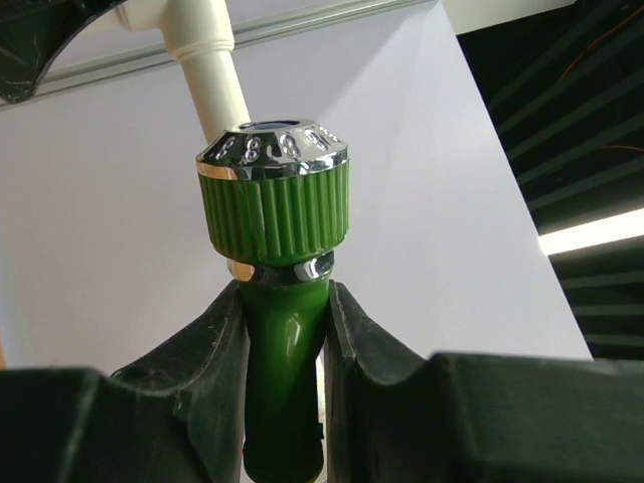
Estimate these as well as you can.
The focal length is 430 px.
Depth to the spot at pixel (155, 35), please.
[A] 703 millimeters
[B] 1198 millimeters
[A] 703 millimeters
Using depth, how far is the spot at pixel (155, 35) from the spot at pixel (13, 190)?
[A] 558 millimeters
[B] 888 millimeters
[C] 220 millimeters
[D] 350 millimeters
[D] 350 millimeters
Guess how far the spot at pixel (251, 69) is from the lens.
[A] 783 millimeters
[B] 1535 millimeters
[A] 783 millimeters
